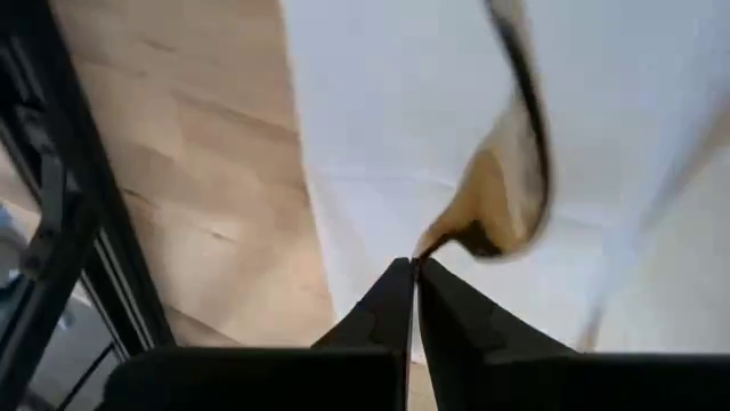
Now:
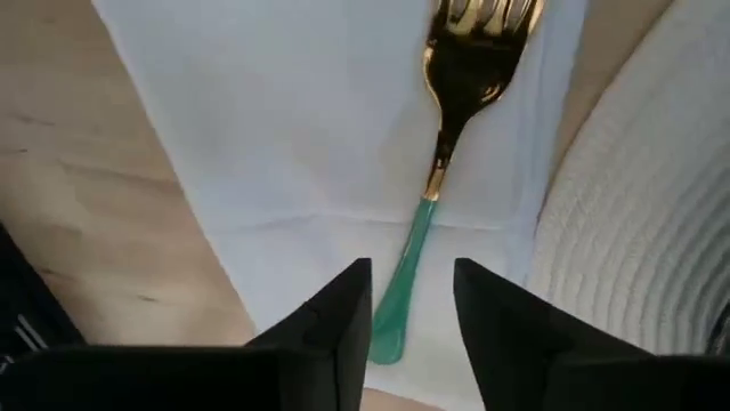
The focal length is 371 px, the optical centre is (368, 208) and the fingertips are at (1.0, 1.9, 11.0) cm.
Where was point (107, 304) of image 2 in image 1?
[178, 233]
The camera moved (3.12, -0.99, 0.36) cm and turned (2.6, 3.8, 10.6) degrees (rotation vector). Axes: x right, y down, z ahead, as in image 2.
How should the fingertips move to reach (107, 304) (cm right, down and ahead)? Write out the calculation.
Same point in image 1: (178, 233)
Lens distortion: small
With the camera's turn undone = (178, 233) rotated by (-2.6, -3.8, -10.6) degrees = (154, 290)
Shift in x = 154 - 107 = 47 px
Pixels from centre = 154 - 368 = -214 px
Depth = (focal length · move right - pixels from centre · move ahead) / shift = (371 · 3.12 - (-214) · 0.36) / 47 = (1157.52 - (-77.04)) / 47 = 1234.56 / 47 = 26.3 cm
Right of the camera ≈ -18.7 cm
Down from the camera ≈ 6.9 cm
From the fingertips = (right, down, depth) - fingertips = (-18.7, 6.9, 26.3) - (1.0, 1.9, 11.0) = (-19.7, 5.0, 15.3) cm
If I closed now, would that point be between the fingertips? no
